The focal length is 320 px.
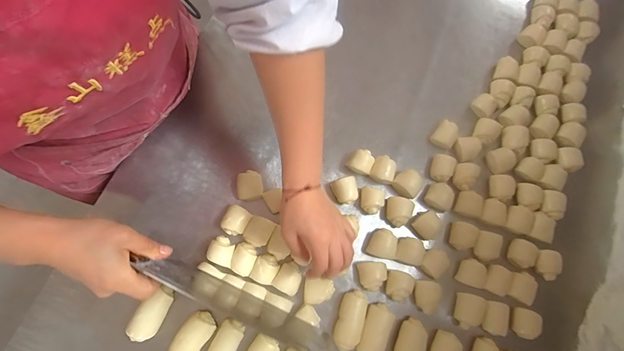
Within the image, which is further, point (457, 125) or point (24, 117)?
point (457, 125)

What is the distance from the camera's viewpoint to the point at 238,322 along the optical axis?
0.44 meters

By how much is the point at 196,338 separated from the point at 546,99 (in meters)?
0.66

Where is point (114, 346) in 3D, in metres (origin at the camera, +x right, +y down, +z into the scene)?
(-0.272, 0.234, 0.439)

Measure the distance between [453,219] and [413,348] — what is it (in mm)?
201

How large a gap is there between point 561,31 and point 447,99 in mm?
241

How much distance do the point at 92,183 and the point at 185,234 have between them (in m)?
0.18

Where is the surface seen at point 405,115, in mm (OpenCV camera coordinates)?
(160, -103, 546)

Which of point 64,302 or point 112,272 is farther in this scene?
point 64,302

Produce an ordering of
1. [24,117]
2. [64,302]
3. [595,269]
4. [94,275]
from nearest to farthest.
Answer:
[24,117]
[94,275]
[64,302]
[595,269]

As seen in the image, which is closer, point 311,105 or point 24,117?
point 24,117

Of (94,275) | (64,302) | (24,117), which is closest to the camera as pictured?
(24,117)

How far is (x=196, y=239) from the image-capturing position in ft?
1.59

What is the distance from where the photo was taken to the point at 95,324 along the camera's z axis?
444 millimetres

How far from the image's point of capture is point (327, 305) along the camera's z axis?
470 mm

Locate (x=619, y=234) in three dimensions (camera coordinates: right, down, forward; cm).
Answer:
(47.6, 9.1, 49.5)

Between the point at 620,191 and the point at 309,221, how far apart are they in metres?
0.52

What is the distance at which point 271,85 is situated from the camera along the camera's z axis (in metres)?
0.35

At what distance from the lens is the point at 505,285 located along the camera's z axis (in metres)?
0.47

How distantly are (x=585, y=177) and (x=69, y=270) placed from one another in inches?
30.28

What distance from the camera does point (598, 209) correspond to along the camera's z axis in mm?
530

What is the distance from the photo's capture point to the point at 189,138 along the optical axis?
53.2cm

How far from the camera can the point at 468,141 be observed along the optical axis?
0.52 meters
